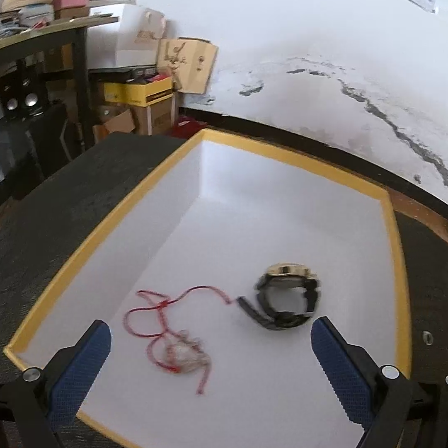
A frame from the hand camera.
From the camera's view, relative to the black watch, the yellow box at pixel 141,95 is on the left.
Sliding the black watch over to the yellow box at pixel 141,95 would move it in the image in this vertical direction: up.
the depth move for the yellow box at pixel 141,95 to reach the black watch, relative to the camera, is closer
